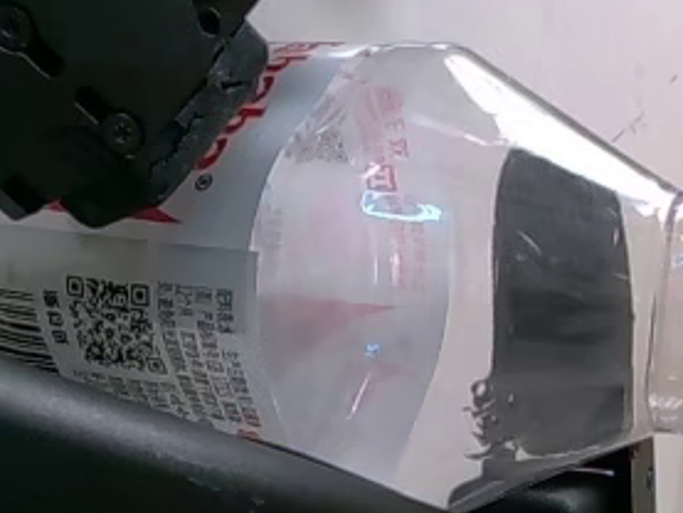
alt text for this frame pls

Close-up of a clear plastic bottle with a red and white label lying on its side between black gripper parts.

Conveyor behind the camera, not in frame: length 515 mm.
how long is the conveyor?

The conveyor is 515 mm long.

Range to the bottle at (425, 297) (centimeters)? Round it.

10 cm.

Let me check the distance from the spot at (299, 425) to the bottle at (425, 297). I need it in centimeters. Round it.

2 cm.

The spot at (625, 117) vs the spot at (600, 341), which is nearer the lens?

The spot at (600, 341).

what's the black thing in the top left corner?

part of the gripper, with screws

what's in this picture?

A wrist-camera view of a transparent bottle on its side, with a printed label carrying a QR code and barcode, and black gripper parts at the top left and along the bottom.

